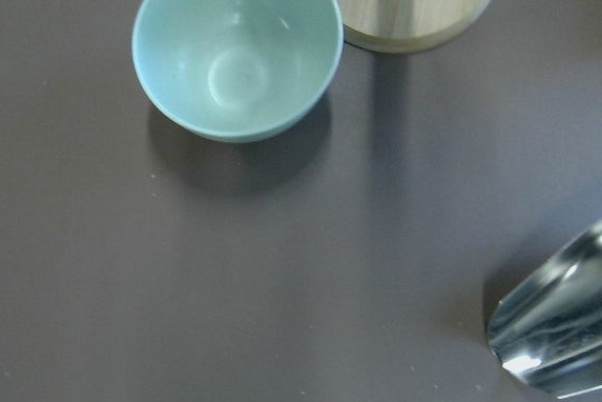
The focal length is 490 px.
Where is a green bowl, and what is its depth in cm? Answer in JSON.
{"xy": [234, 68], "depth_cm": 35.3}
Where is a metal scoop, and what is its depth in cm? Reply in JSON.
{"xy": [544, 328], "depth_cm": 30.3}
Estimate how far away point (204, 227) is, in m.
0.348
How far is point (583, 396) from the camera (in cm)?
31.2
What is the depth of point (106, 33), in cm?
37.8
